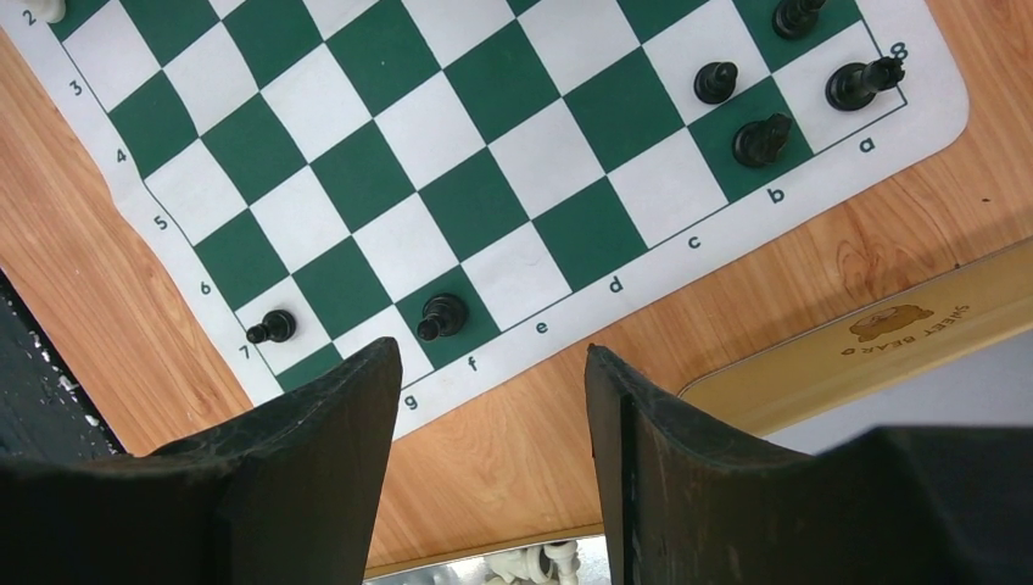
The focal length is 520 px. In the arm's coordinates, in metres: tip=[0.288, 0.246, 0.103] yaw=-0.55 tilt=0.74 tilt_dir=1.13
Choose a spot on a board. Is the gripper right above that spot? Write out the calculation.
Board: pixel (367, 155)
Going straight down, the gripper lands at: (520, 302)
Error right in the picture ≈ -0.068 m
Error up in the picture ≈ 0.066 m
Picture right, in the arm's axes = (cos(yaw), sin(yaw)) = (cos(-0.55), sin(-0.55)) = (0.853, -0.523)
Picture up, in the arm's axes = (-sin(yaw), cos(yaw)) = (0.523, 0.853)
Move = error right × picture right + error up × picture up = -0.068 × (0.853, -0.523) + 0.066 × (0.523, 0.853) = (-0.023, 0.092) m
New position = tip + move = (0.288, 0.246) + (-0.023, 0.092) = (0.265, 0.338) m
Length of the move = √((-0.023)² + 0.092²) = 0.095 m
Lined up (within 0.02 m)? 0.095 ≥ 0.02, so no
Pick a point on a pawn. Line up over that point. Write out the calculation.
Pawn: pixel (278, 326)
Going straight down, the gripper lands at: (520, 302)
Error right in the picture ≈ -0.113 m
Error up in the picture ≈ -0.011 m
Picture right, in the arm's axes = (cos(yaw), sin(yaw)) = (cos(-0.55), sin(-0.55)) = (0.853, -0.523)
Picture up, in the arm's axes = (-sin(yaw), cos(yaw)) = (0.523, 0.853)
Move = error right × picture right + error up × picture up = -0.113 × (0.853, -0.523) + (-0.011) × (0.523, 0.853) = (-0.102, 0.050) m
New position = tip + move = (0.288, 0.246) + (-0.102, 0.050) = (0.186, 0.296) m
Length of the move = √((-0.102)² + 0.050²) = 0.114 m
Already lined up (within 0.02 m)? 0.114 ≥ 0.02, so no
